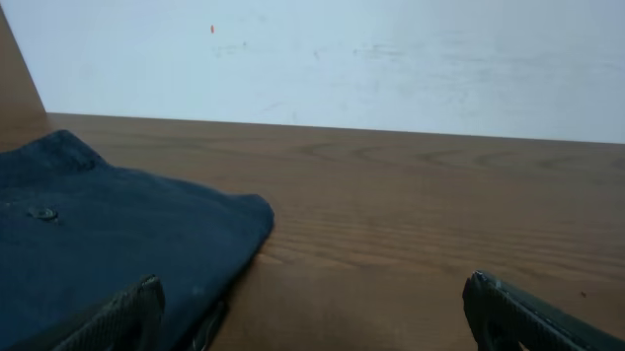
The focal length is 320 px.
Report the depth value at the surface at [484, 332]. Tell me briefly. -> It's 8.3cm away.
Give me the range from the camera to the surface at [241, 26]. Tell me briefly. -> I'd say 53.5cm.
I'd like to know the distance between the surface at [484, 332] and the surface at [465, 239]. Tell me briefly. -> roughly 30.7cm
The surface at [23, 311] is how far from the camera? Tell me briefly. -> 16.1cm, roughly.
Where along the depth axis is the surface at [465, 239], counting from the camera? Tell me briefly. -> About 36.0cm.
